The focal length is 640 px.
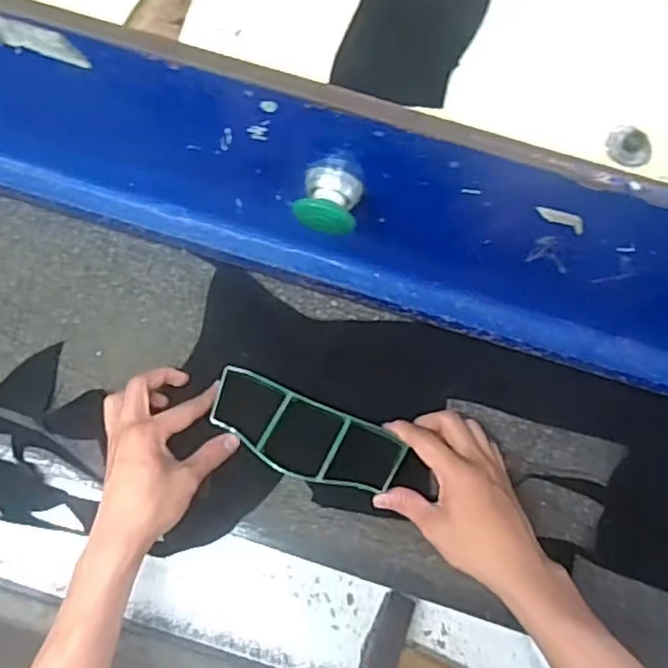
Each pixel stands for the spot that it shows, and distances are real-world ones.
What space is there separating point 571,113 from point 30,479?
0.522 m

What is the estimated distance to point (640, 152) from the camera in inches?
12.84

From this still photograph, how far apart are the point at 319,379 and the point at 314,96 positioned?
31.3cm

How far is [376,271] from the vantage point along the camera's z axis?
0.500 m

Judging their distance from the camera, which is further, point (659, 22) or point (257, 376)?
point (257, 376)

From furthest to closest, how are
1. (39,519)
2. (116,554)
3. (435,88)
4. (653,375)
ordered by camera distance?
(39,519)
(653,375)
(116,554)
(435,88)

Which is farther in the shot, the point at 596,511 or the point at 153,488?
the point at 596,511

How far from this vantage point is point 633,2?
35.4 cm

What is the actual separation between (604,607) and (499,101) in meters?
0.453

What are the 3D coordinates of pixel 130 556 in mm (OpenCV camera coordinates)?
(-147, 160, 467)

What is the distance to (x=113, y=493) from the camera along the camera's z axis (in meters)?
0.489

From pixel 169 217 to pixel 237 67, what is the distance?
0.204 metres

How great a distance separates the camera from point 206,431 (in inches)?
21.19

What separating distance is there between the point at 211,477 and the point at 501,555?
0.243m

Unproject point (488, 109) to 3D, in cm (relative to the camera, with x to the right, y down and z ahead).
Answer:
(8.0, -11.8, 33.1)

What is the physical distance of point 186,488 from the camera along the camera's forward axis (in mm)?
508

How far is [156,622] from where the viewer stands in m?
0.551

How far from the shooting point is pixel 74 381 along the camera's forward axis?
1.867ft

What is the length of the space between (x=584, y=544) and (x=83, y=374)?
46.4cm

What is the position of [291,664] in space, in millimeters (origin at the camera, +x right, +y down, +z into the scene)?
(-36, 278, 554)

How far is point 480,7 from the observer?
34.3cm

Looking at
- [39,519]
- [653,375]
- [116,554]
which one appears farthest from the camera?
[39,519]
